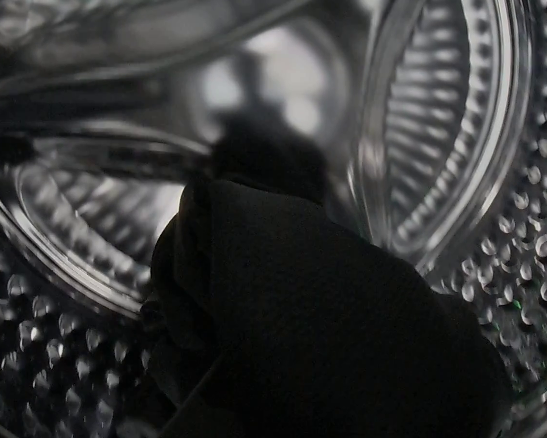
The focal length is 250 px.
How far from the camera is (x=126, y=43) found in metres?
0.107

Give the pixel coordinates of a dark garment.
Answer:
(320,352)

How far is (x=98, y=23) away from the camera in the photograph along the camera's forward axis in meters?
0.098

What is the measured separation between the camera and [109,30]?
101 millimetres

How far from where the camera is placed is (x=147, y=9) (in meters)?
0.097
